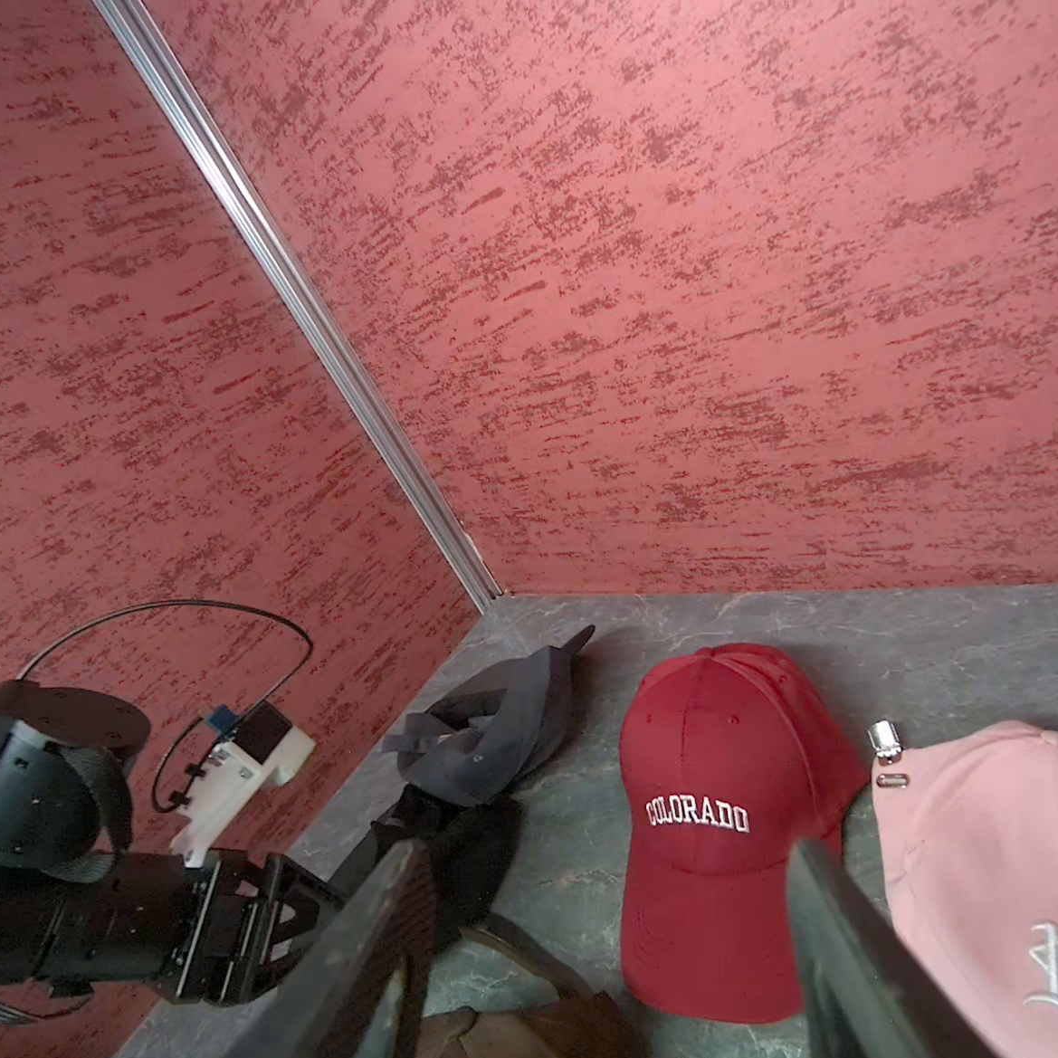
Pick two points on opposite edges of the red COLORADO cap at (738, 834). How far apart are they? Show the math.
Actual size: about 15.1 cm
Opposite edges: (632, 834), (841, 834)
Size in the image = 841 - 632 = 209 px
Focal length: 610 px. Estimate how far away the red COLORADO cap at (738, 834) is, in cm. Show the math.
Distance from the camera = focal length * actual size / size in the image = 610 * 15.1 / 209 = 44.1 cm
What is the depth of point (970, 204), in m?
0.410
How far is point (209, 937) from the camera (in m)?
0.322
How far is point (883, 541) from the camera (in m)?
0.598
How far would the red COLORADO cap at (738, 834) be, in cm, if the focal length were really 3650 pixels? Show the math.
Distance from the camera = focal length * actual size / size in the image = 3650 * 15.1 / 209 = 263.7 cm
